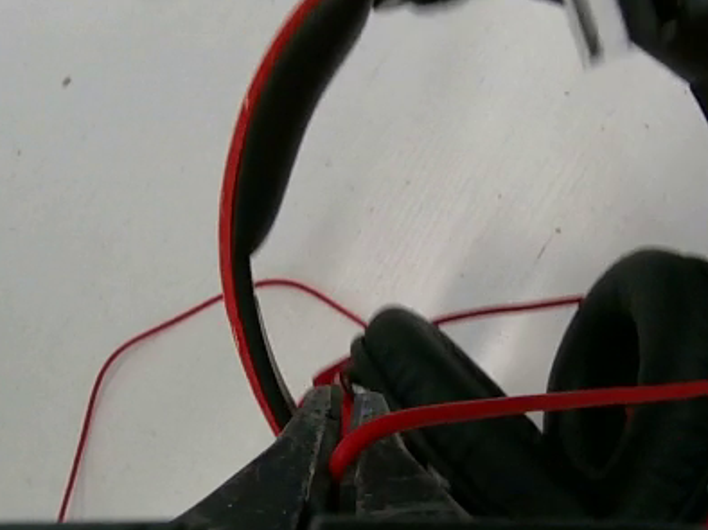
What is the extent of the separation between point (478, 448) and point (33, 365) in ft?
1.119

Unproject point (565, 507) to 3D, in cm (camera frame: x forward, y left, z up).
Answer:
(17.1, -5.3, -6.1)

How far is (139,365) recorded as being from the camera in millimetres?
409

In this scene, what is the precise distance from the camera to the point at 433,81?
394 millimetres

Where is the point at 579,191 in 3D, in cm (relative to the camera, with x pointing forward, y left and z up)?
(35.4, -11.3, 3.7)

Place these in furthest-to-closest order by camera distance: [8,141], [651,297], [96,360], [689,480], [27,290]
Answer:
1. [8,141]
2. [27,290]
3. [96,360]
4. [651,297]
5. [689,480]

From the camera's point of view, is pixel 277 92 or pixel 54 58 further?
pixel 54 58

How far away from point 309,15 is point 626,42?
0.103 meters

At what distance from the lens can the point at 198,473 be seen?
15.02 inches

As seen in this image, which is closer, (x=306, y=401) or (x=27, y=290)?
(x=306, y=401)

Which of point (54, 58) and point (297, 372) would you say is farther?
point (54, 58)

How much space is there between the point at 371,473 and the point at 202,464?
311 millimetres

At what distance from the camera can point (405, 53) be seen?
1.324 ft

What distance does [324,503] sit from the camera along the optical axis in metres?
0.085

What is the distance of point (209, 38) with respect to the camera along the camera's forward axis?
0.448 metres

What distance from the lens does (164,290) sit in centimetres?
41.6

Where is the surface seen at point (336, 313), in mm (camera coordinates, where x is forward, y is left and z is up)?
(379, 9, -26)

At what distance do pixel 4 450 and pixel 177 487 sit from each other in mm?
122

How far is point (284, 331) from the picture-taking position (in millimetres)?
386

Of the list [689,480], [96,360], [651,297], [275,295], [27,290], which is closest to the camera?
[689,480]

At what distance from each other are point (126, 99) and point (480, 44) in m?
0.222

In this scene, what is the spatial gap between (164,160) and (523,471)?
327mm

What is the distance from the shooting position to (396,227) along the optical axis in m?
0.380
